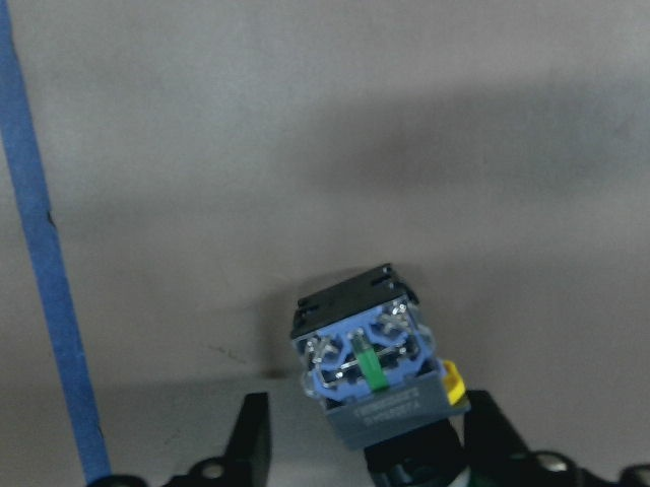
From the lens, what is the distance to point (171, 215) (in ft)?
0.474

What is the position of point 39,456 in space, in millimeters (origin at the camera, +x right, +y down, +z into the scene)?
(-102, 75, 166)

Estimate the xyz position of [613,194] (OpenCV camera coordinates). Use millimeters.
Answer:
(88, -16, 145)

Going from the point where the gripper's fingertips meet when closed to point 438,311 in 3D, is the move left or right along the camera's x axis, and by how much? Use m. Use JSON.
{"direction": "right", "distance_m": 0.024}

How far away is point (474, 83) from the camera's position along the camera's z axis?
0.136 meters

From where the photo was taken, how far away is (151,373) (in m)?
0.158

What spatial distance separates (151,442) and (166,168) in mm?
97

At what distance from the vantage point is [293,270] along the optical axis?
15.0 centimetres

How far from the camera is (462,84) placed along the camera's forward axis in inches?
5.36

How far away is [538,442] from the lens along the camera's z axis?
16.9 cm

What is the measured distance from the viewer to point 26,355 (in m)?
0.156

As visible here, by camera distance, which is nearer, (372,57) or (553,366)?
(372,57)

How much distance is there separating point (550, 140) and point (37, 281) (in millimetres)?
165

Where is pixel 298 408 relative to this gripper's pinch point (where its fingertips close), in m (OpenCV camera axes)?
(-0.023, -0.001, 0.003)

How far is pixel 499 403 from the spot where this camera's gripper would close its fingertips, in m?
0.047

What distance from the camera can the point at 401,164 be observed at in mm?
142

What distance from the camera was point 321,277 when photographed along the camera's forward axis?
0.151 m

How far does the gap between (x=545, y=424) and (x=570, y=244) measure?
6.6 centimetres

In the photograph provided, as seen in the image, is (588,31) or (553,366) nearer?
(588,31)

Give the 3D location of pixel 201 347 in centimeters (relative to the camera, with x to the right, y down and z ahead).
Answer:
(-4.2, 3.4, 15.6)

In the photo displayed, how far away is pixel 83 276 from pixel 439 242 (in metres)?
0.113

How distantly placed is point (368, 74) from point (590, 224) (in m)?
0.084

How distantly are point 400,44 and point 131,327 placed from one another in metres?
0.121
